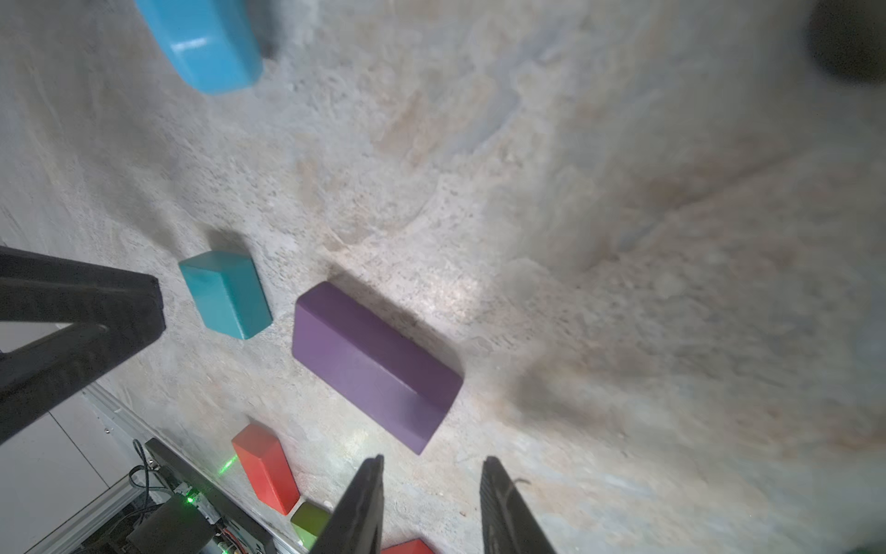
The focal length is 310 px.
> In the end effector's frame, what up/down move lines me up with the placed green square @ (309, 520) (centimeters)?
Down 14.3 centimeters.
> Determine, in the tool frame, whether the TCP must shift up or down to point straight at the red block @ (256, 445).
Down.
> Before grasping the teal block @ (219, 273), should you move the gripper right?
No.
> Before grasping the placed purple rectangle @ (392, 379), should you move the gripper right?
No.
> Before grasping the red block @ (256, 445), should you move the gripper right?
No.
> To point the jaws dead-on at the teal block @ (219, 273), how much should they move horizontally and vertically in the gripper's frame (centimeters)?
Left 8.3 centimeters / up 3.9 centimeters.
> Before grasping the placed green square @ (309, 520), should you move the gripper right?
No.
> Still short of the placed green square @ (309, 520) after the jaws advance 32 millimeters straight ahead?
Yes.
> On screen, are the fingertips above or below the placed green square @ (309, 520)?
Above.
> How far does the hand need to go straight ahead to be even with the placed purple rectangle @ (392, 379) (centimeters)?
1.2 centimeters.
